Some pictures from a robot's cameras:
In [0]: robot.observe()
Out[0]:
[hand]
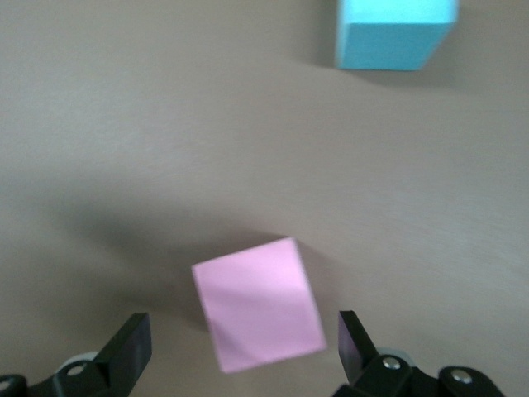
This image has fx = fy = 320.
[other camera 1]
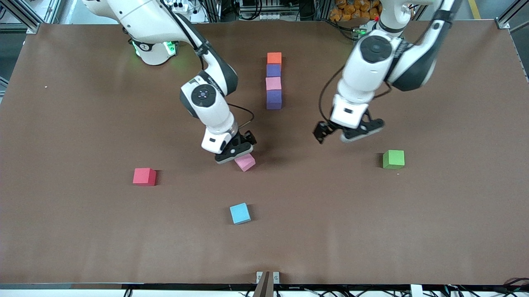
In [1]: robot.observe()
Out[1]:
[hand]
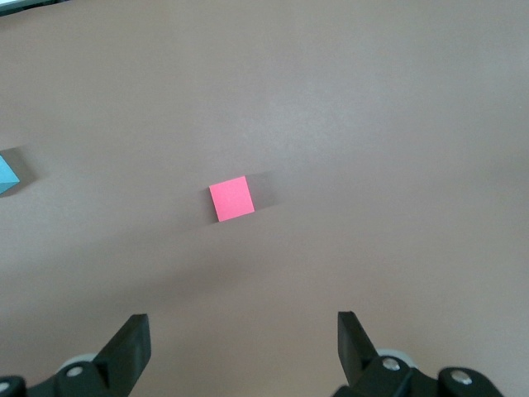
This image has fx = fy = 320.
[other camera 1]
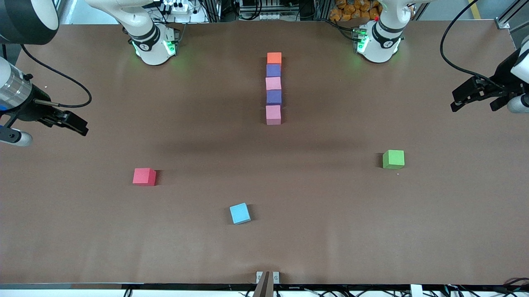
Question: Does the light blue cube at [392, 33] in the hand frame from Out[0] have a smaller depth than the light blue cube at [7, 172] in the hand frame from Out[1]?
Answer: yes

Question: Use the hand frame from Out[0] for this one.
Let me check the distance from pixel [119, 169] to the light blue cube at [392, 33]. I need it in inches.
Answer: 8.6 inches

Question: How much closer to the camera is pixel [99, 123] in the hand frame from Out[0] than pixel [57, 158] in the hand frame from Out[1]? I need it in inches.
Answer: 11.2 inches

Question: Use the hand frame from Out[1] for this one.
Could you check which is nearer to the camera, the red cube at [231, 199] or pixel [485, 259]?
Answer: the red cube at [231, 199]

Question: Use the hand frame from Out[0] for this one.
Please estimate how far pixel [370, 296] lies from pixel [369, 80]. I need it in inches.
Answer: 6.3 inches

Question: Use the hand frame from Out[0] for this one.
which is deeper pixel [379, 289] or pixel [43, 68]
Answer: pixel [43, 68]

